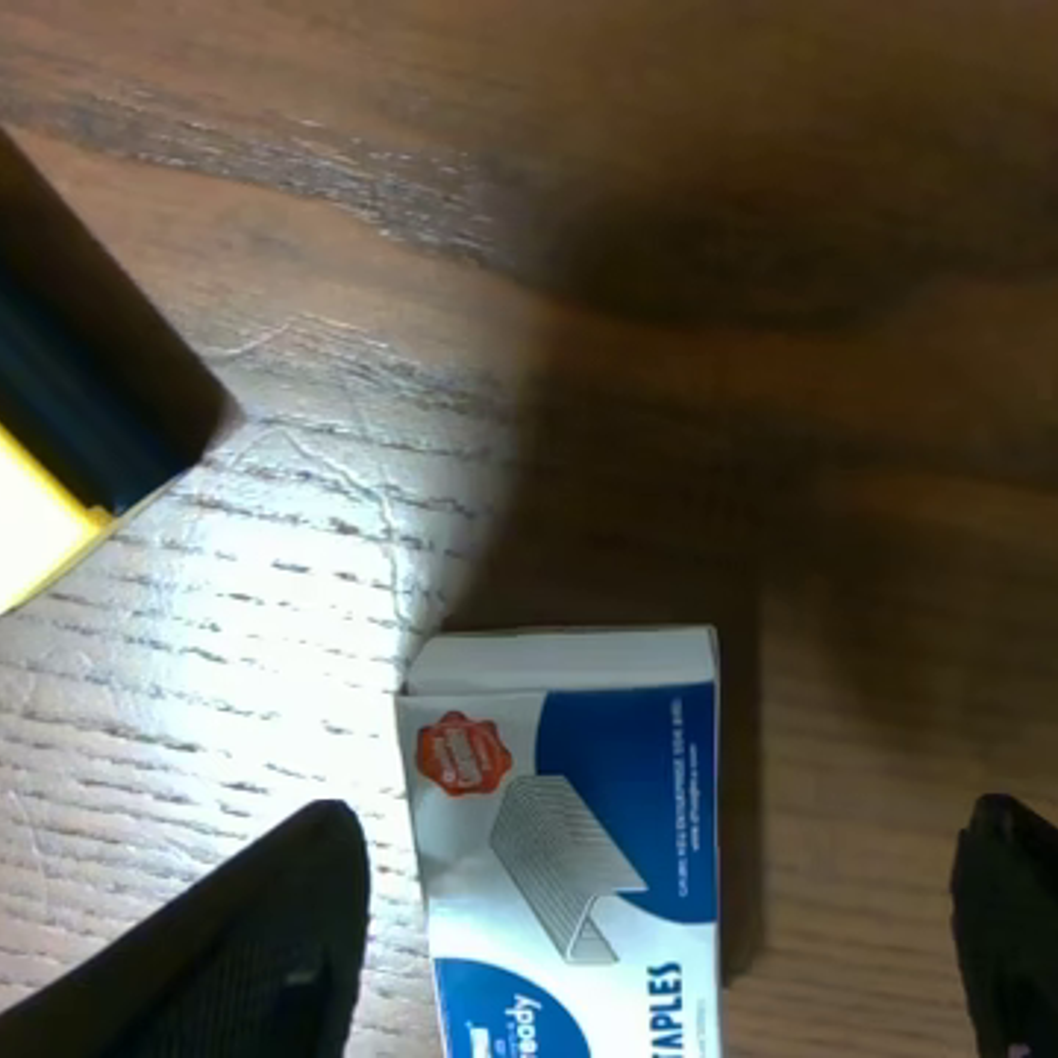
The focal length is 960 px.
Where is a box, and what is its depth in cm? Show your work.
Location: (556, 721)
Edges: (415, 843), (715, 843)
Size in pixels = 715 - 415 = 300 px
True size: about 2.9 cm
Depth = focal length * true size / size in pixels = 960 * 2.9 / 300 = 9.3 cm
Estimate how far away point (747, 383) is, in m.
0.093
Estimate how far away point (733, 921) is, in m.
0.114
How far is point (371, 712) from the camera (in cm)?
10.6
